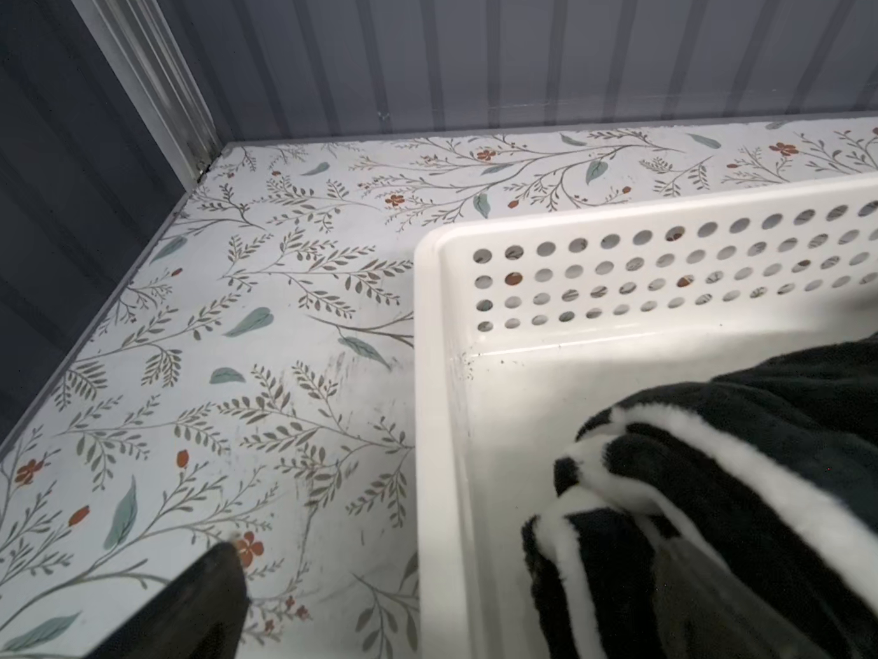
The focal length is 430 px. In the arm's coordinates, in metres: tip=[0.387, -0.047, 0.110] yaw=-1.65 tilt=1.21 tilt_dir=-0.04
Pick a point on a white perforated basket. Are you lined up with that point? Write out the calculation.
White perforated basket: at (441, 402)
Going straight down, the gripper lands at: (453, 585)
Error right in the picture ≈ -0.003 m
Error up in the picture ≈ 0.050 m
Picture right, in the arm's axes = (cos(yaw), sin(yaw)) = (cos(-1.65), sin(-1.65)) = (-0.079, -0.997)
Picture up, in the arm's axes = (-sin(yaw), cos(yaw)) = (0.997, -0.079)
Move = error right · picture right + error up · picture up = -0.003 · (-0.079, -0.997) + 0.050 · (0.997, -0.079) = (0.050, -0.001) m
New position = tip + move = (0.387, -0.047) + (0.050, -0.001) = (0.437, -0.048) m
Length of the move = √(0.050² + (-0.001)²) = 0.050 m
Lined up (within 0.02 m)? 0.050 ≥ 0.02, so no
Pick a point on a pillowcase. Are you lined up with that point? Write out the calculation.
Pillowcase: at (826, 468)
Going straight down, the gripper lands at: (453, 585)
Error right in the picture ≈ 0.089 m
Error up in the picture ≈ 0.016 m
Picture right, in the arm's axes = (cos(yaw), sin(yaw)) = (cos(-1.65), sin(-1.65)) = (-0.079, -0.997)
Picture up, in the arm's axes = (-sin(yaw), cos(yaw)) = (0.997, -0.079)
Move = error right · picture right + error up · picture up = 0.089 · (-0.079, -0.997) + 0.016 · (0.997, -0.079) = (0.009, -0.090) m
New position = tip + move = (0.387, -0.047) + (0.009, -0.090) = (0.396, -0.137) m
Length of the move = √(0.009² + (-0.090)²) = 0.090 m
Lined up (within 0.02 m)? 0.090 ≥ 0.02, so no
